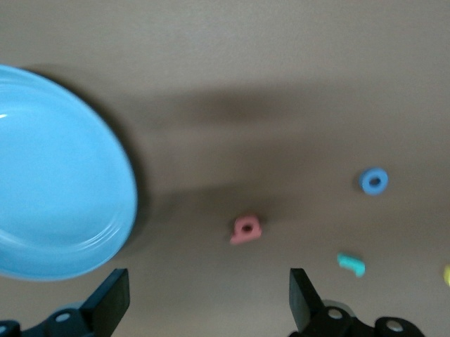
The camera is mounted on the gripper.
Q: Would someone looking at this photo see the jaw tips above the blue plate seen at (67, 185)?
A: No.
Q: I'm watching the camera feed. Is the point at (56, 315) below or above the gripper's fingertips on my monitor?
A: The point at (56, 315) appears below the gripper's fingertips in the photo.
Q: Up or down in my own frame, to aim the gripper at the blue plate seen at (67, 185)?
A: You'd move up.
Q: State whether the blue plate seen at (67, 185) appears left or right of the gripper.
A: My answer: left.
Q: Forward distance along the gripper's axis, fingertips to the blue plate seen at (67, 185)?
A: Approx. 9.0 cm.
